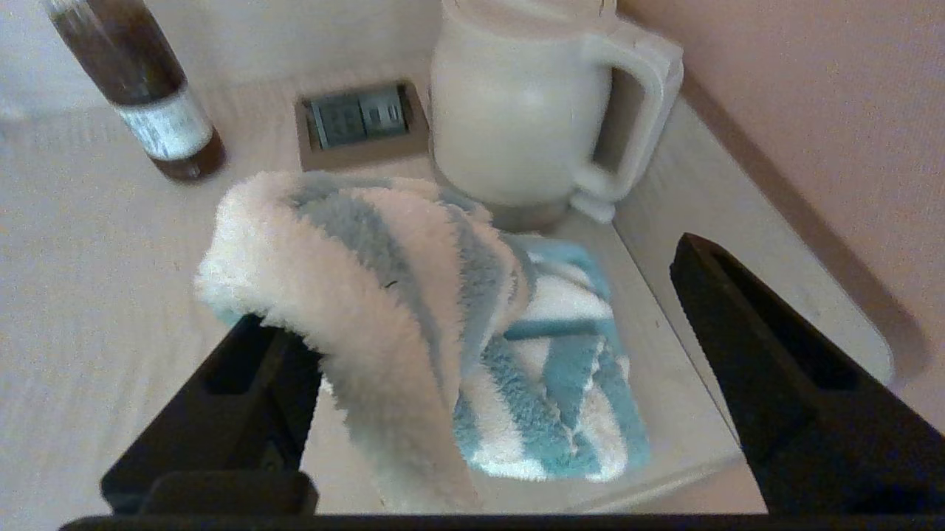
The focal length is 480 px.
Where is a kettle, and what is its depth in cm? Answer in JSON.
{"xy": [526, 52], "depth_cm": 28.6}
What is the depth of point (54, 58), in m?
0.487
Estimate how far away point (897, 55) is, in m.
0.194
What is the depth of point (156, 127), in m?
0.414
